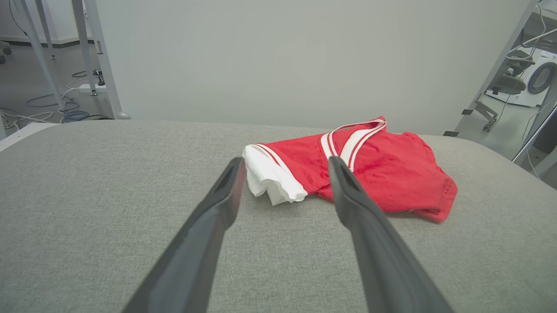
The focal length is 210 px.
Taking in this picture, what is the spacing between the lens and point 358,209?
2.93 inches

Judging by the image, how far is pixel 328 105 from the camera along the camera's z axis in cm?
70.5

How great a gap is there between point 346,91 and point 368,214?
67.4 cm

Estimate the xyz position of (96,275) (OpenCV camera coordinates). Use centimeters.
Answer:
(-16.0, 11.2, 17.8)

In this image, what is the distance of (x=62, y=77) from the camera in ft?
4.978

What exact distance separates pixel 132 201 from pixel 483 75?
1010mm

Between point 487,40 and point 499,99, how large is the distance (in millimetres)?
2514

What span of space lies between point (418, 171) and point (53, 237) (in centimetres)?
46.3

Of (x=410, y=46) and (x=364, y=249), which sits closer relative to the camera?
(x=364, y=249)

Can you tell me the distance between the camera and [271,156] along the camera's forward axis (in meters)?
0.276

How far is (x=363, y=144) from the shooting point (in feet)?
1.120

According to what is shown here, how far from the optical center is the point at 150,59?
59.1cm

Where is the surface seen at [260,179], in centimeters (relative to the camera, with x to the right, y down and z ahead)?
(-1.9, 3.3, 23.6)

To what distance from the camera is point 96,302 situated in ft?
0.535

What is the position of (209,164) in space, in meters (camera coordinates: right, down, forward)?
(-0.103, 0.022, 0.319)

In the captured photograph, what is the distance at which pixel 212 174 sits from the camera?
299 mm

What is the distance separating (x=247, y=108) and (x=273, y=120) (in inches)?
3.77

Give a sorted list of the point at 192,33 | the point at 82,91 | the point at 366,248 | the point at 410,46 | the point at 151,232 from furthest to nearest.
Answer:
the point at 82,91
the point at 410,46
the point at 192,33
the point at 151,232
the point at 366,248

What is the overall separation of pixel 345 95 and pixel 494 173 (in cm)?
42.1

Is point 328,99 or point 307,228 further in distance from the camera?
point 328,99

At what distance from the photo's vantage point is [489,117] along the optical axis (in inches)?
84.90

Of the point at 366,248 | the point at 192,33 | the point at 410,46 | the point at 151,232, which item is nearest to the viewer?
the point at 366,248

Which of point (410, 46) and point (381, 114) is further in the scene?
point (381, 114)
